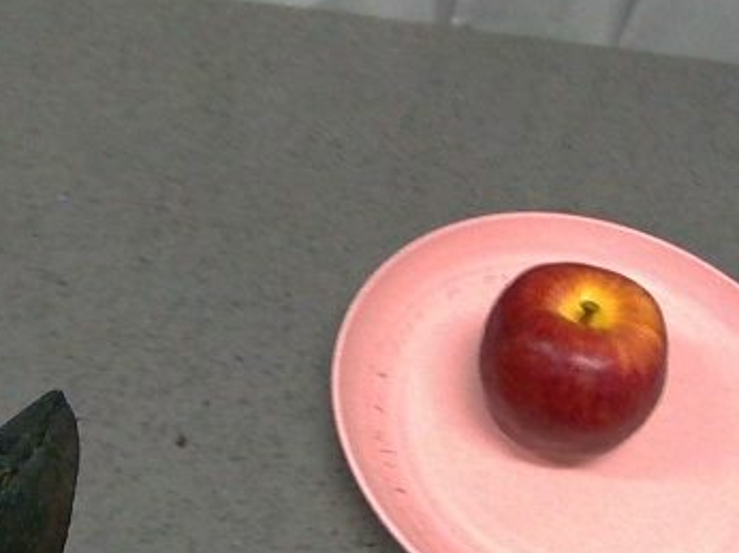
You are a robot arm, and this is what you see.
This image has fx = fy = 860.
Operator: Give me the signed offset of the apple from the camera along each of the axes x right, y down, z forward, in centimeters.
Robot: (9.0, 2.8, 33.2)
